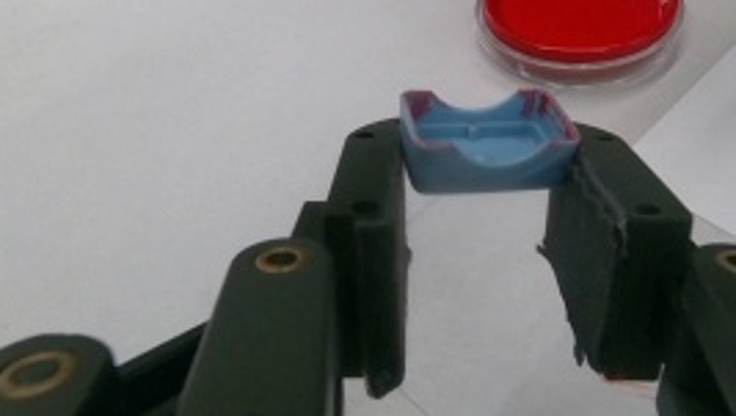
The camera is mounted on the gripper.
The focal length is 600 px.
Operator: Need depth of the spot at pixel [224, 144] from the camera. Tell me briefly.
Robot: The camera sees the spot at pixel [224, 144] at a depth of 235 millimeters.
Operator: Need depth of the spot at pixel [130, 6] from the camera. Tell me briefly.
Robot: The camera sees the spot at pixel [130, 6] at a depth of 313 millimeters.
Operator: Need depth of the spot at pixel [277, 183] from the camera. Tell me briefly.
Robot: The camera sees the spot at pixel [277, 183] at a depth of 217 millimeters.
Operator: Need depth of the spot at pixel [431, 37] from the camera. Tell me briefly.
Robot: The camera sees the spot at pixel [431, 37] at a depth of 254 millimeters.
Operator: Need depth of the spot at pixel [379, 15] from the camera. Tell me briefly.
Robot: The camera sees the spot at pixel [379, 15] at a depth of 272 millimeters.
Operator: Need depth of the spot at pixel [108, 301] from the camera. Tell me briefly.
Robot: The camera sees the spot at pixel [108, 301] at a depth of 197 millimeters.
